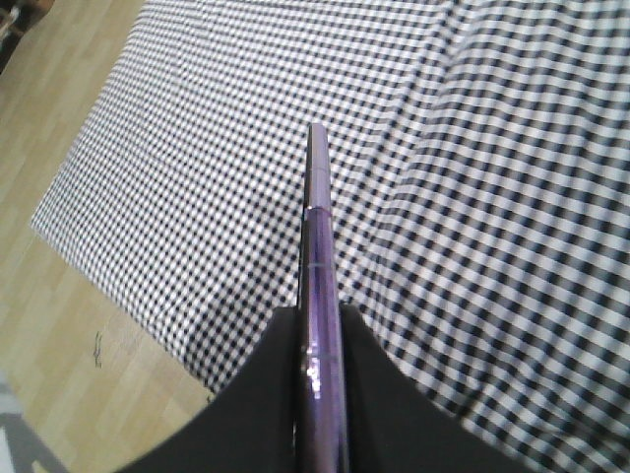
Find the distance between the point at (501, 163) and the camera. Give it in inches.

Roughly 20.0in

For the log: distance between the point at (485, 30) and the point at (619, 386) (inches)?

Roughly 16.1in

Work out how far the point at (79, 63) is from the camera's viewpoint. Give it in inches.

Roughly 102.2in

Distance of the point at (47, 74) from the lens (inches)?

Roughly 109.7in

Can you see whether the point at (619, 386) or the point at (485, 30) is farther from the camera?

The point at (485, 30)

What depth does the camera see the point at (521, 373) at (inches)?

Roughly 18.0in

